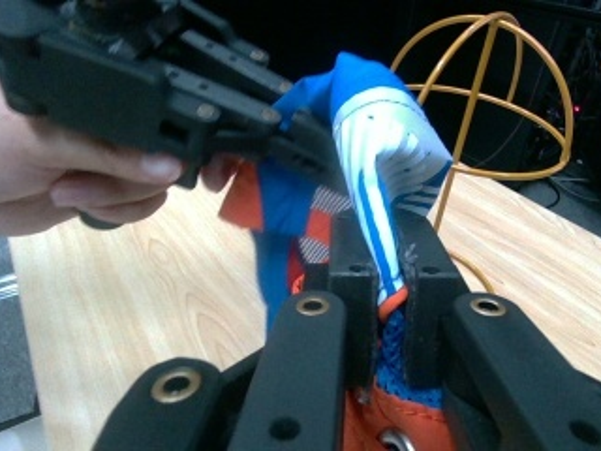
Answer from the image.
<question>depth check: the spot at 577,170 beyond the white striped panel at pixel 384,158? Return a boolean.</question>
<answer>true</answer>
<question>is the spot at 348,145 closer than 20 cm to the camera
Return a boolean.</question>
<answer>true</answer>
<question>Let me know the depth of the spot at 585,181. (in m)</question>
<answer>1.845 m</answer>
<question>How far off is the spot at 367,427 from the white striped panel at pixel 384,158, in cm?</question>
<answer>5.8 cm</answer>
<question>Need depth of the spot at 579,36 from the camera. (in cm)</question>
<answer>165.7 cm</answer>
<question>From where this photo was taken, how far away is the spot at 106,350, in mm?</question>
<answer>342 mm</answer>
